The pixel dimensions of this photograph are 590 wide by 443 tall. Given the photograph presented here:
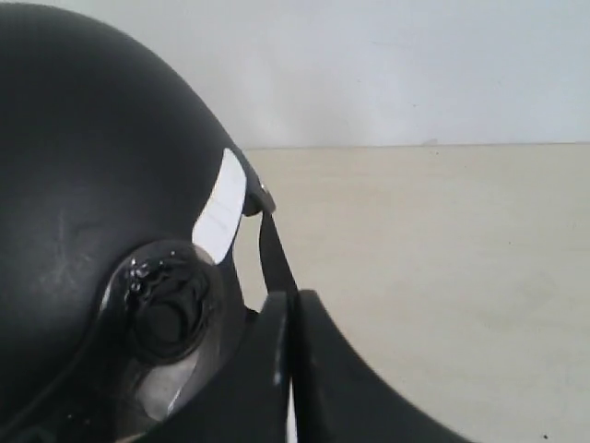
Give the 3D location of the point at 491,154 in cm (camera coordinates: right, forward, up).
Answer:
(25.4, 58.5, 6.1)

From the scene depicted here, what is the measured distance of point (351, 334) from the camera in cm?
46.3

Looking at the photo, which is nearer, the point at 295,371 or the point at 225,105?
the point at 295,371

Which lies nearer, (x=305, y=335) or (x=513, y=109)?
(x=305, y=335)

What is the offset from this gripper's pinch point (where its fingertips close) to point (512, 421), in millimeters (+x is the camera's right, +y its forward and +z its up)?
(175, 245, -142)

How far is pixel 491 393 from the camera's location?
0.385 metres

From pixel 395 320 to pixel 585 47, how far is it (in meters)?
0.340

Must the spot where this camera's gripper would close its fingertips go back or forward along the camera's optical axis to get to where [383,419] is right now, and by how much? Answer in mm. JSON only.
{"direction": "back", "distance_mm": 56}

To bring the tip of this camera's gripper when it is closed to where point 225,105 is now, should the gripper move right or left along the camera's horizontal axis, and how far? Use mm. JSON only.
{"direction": "left", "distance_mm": 105}

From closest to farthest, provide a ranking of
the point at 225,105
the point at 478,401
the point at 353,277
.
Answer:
the point at 478,401, the point at 353,277, the point at 225,105

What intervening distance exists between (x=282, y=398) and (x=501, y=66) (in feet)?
1.756

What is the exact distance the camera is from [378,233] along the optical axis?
54.9 cm

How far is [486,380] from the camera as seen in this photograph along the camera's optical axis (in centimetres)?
39.4

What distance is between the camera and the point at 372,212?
0.576 metres

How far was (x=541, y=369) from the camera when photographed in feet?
1.267

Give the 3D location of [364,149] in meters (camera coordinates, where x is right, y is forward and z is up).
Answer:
(0.105, 0.671, 0.078)

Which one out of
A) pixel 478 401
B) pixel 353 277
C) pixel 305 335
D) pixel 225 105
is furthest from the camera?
pixel 225 105

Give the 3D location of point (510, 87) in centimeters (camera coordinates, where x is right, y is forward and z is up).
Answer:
(25.1, 53.1, 13.4)

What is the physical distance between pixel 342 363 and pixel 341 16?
1.703ft

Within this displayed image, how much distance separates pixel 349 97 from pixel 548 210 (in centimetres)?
27.9

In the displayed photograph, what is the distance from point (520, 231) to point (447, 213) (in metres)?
0.080

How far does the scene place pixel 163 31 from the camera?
636 mm

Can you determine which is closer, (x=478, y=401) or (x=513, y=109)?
(x=478, y=401)

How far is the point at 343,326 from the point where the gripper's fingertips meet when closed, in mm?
370

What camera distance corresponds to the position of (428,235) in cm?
52.4

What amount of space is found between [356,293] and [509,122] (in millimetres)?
289

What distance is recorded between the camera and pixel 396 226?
549 millimetres
